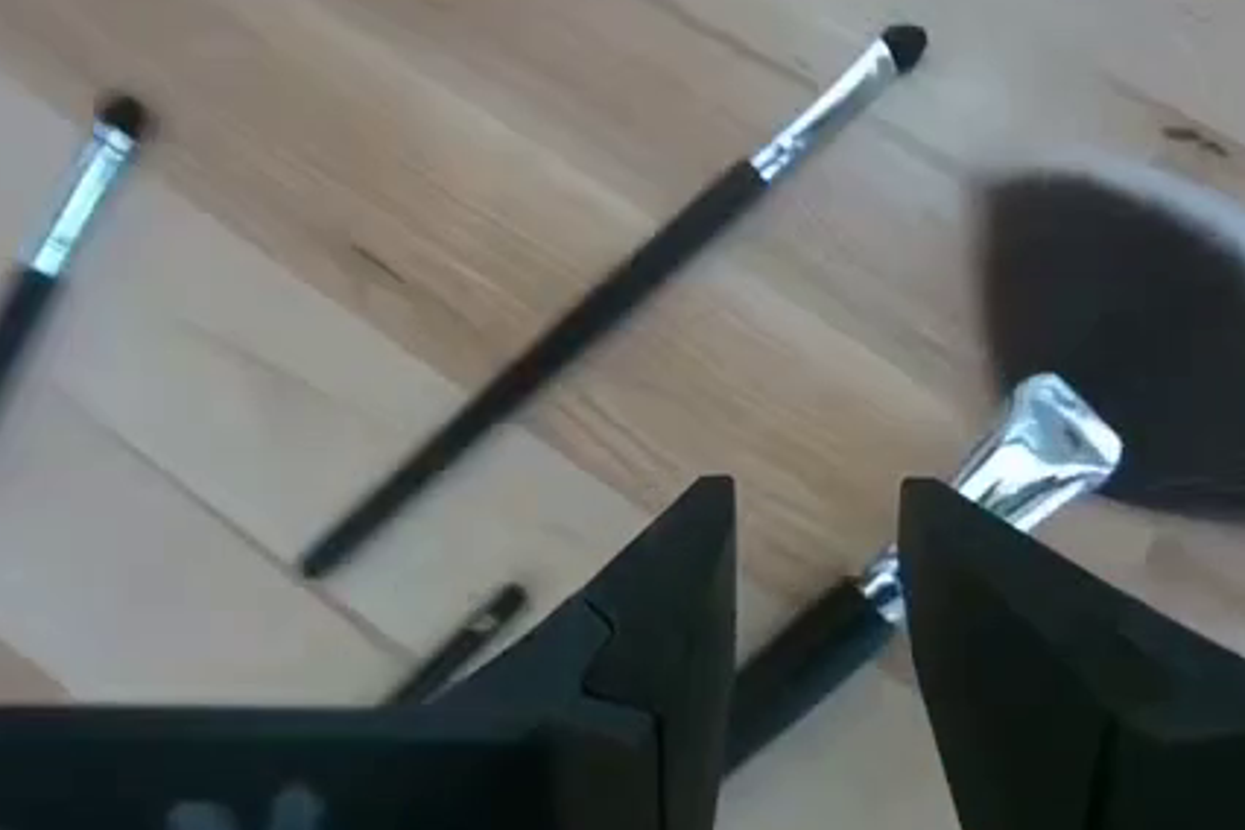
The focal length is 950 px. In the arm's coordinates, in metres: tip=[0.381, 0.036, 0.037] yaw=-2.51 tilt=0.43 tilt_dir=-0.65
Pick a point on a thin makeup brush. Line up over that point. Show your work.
Thin makeup brush: pixel (103, 156)
Spot straight below the gripper: (828, 470)
Gap right in the image ≈ -0.138 m
Gap up in the image ≈ 0.057 m
Image right, in the arm's axes = (cos(yaw), sin(yaw)) = (cos(-2.51), sin(-2.51)) = (-0.807, -0.590)
Image up, in the arm's axes = (-sin(yaw), cos(yaw)) = (0.590, -0.807)
Move = gap right × image right + gap up × image up = -0.138 × (-0.807, -0.590) + 0.057 × (0.590, -0.807) = (0.145, 0.035) m
Goal = tip + move = (0.381, 0.036) + (0.145, 0.035) = (0.526, 0.071) m
Length of the move = √(0.145² + 0.035²) = 0.149 m
Lined up already (within 0.02 m)? 0.149 ≥ 0.02, so no
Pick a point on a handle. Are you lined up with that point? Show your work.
Handle: pixel (837, 635)
Spot straight below the gripper: (828, 470)
Gap right in the image ≈ 0.002 m
Gap up in the image ≈ -0.026 m
Image right, in the arm's axes = (cos(yaw), sin(yaw)) = (cos(-2.51), sin(-2.51)) = (-0.807, -0.590)
Image up, in the arm's axes = (-sin(yaw), cos(yaw)) = (0.590, -0.807)
Move = gap right × image right + gap up × image up = 0.002 × (-0.807, -0.590) + (-0.026) × (0.590, -0.807) = (-0.017, 0.020) m
Goal = tip + move = (0.381, 0.036) + (-0.017, 0.020) = (0.364, 0.056) m
Length of the move = √((-0.017)² + 0.020²) = 0.026 m
Lined up (within 0.02 m)? 0.026 ≥ 0.02, so no
